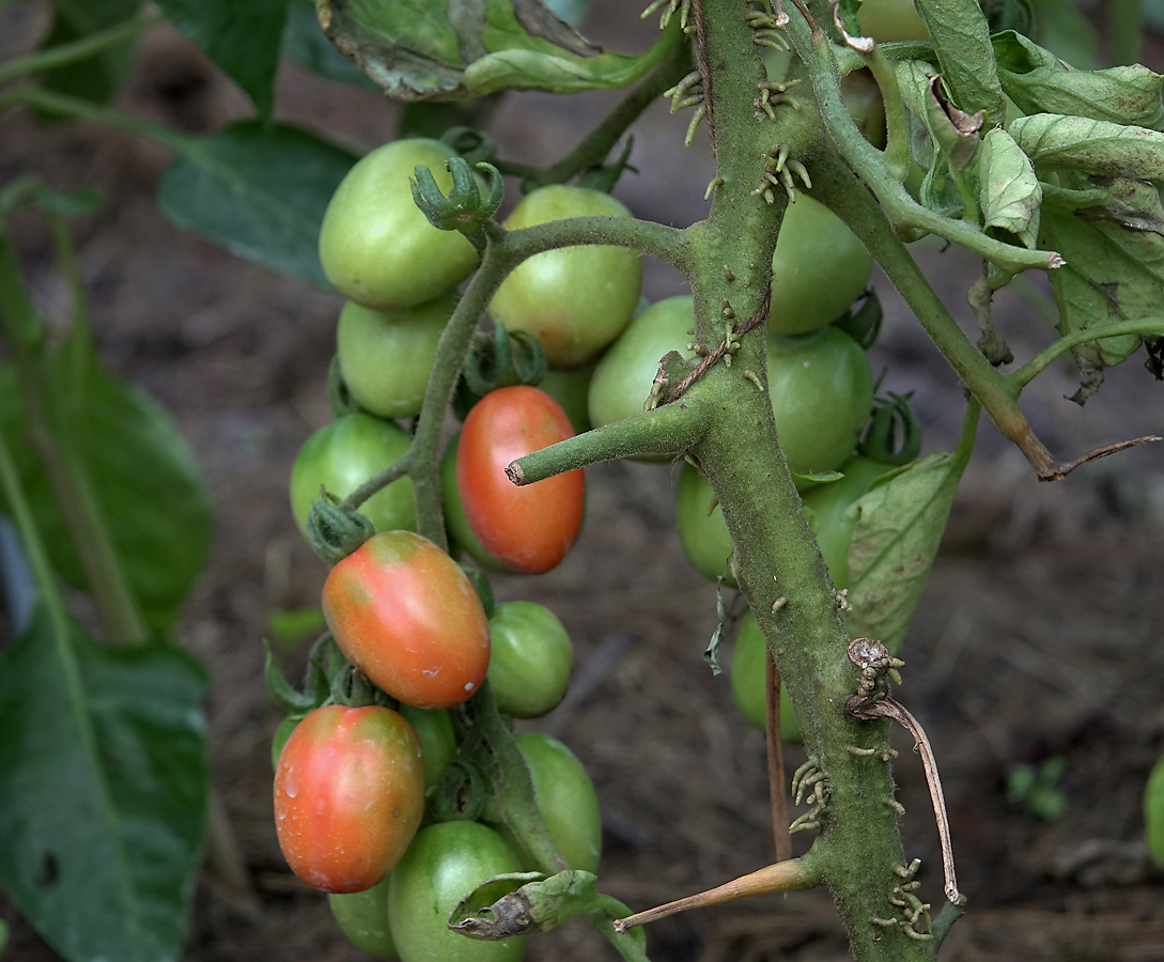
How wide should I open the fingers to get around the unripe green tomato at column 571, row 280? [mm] 39 millimeters
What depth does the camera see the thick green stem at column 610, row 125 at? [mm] 502 millimeters
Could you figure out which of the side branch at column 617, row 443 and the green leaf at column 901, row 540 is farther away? the green leaf
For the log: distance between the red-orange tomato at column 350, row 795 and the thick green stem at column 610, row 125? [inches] 8.2 inches
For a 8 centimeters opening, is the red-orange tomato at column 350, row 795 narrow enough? yes
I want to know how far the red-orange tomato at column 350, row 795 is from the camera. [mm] 429 millimeters
